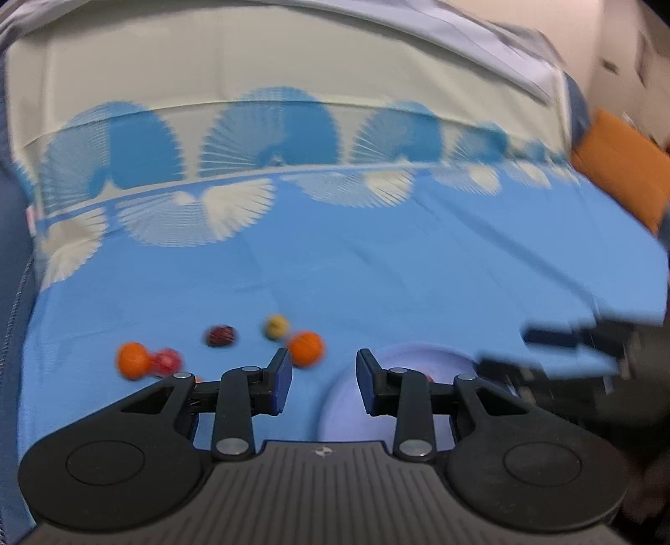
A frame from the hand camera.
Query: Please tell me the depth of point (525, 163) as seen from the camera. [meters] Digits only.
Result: 0.82
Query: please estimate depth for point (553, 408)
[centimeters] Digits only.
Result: 12
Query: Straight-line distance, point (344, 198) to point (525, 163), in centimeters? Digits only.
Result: 72
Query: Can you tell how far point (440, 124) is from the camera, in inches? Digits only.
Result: 25
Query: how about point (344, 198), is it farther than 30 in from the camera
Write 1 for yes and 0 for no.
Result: 0
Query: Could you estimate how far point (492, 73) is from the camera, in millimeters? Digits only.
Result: 625
